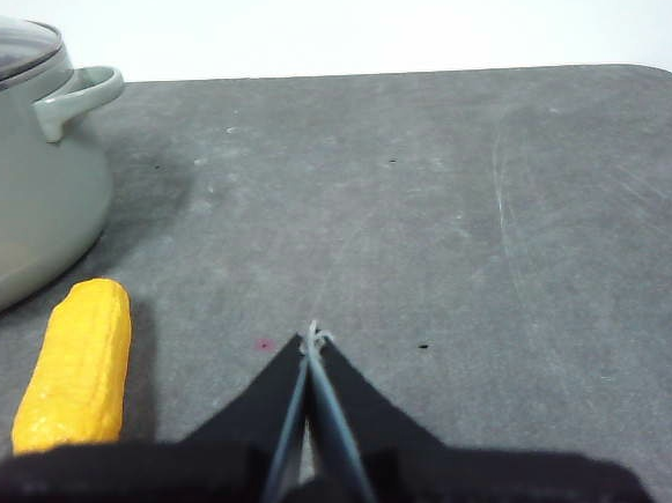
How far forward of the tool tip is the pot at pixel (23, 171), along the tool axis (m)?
about 0.182 m
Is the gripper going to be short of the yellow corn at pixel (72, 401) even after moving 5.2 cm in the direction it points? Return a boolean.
true
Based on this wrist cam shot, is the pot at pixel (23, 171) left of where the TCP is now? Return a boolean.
true
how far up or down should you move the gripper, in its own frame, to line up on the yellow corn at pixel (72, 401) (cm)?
down: 6.8 cm
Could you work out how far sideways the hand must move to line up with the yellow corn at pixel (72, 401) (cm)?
left: 10.2 cm
